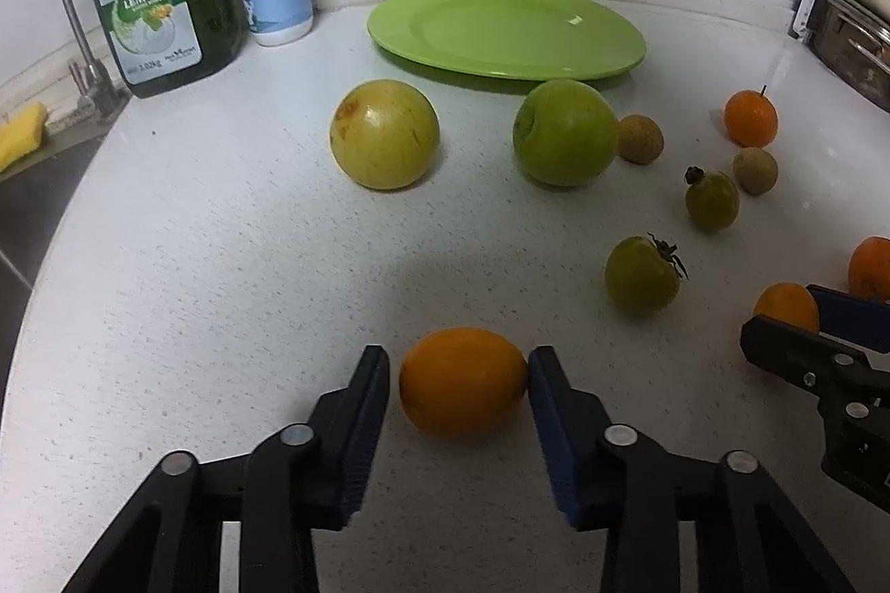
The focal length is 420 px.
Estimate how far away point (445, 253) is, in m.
0.172
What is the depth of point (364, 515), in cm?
10.8
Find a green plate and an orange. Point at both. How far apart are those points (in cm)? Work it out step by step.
Green plate: at (487, 28), depth ≈ 31.4 cm
Orange: at (461, 379), depth ≈ 10.7 cm
Gap across the image ≈ 22.0 cm
Depth gap = 31.4 - 10.7 = 20.7 cm
Distance = √(gap across the image² + depth gap²) = √(22.0² + 20.7²) = 30.2 cm
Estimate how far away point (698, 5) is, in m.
0.427
